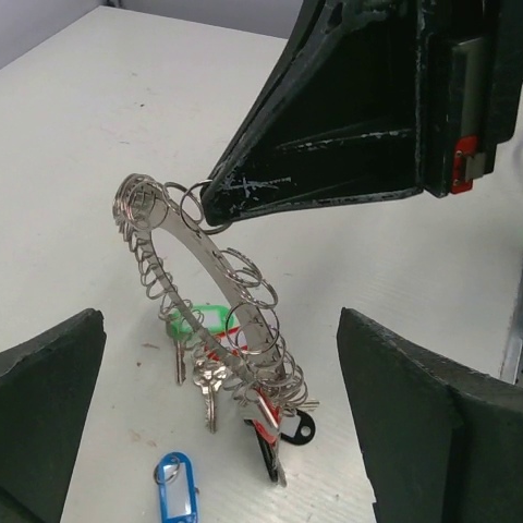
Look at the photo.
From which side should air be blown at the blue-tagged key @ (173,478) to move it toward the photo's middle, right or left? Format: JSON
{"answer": "left"}
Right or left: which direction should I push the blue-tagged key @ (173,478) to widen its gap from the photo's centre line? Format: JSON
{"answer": "left"}
